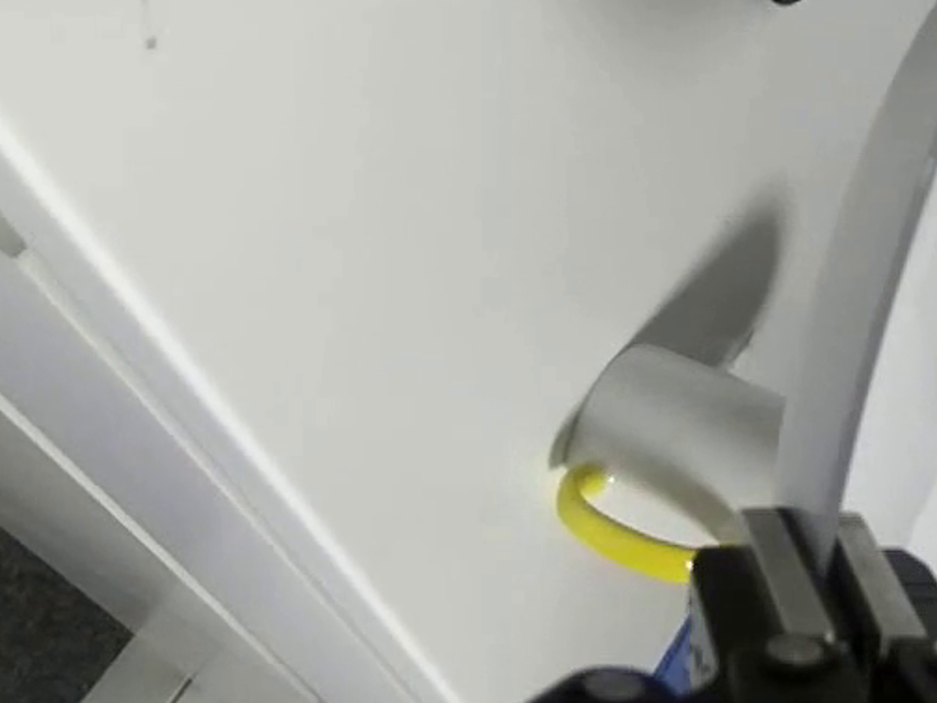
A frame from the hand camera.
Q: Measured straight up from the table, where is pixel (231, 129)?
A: 0.000 metres.
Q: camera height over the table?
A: 0.223 metres.
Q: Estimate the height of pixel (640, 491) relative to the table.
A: 0.037 metres.
